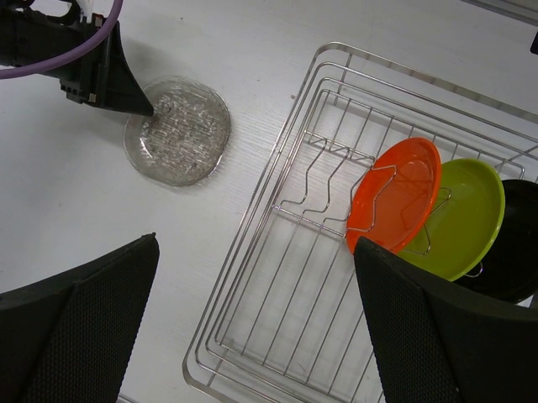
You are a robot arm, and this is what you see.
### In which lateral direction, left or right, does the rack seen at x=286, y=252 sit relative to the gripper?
right

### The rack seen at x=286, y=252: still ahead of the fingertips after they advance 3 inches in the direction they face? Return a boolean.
true

